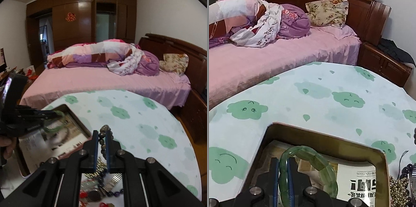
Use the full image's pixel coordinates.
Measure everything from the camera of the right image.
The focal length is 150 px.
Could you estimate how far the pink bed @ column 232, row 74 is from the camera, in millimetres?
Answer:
around 538 mm
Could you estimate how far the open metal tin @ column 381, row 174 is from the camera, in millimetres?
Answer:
around 152 mm
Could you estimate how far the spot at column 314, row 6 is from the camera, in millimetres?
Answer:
around 1345 mm
